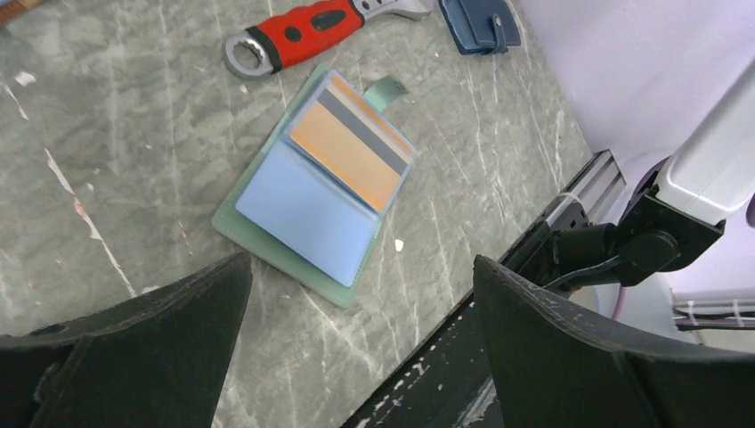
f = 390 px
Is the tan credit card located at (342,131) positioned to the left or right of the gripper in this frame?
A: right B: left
B
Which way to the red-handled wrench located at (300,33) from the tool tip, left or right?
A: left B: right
A
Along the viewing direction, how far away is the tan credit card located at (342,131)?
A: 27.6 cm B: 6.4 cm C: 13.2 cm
A
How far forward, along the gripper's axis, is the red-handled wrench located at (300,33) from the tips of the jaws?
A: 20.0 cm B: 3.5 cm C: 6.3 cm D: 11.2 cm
A
